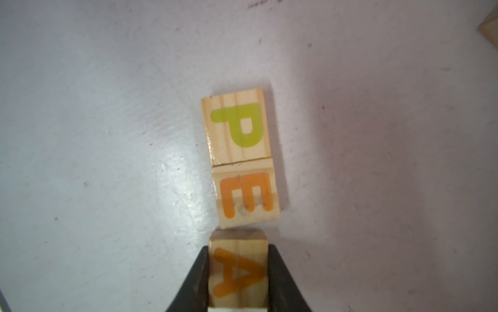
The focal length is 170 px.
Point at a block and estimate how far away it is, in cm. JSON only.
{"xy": [234, 113], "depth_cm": 8.1}
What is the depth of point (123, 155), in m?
0.098
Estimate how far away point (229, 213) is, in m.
0.086
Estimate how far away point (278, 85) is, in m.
0.092
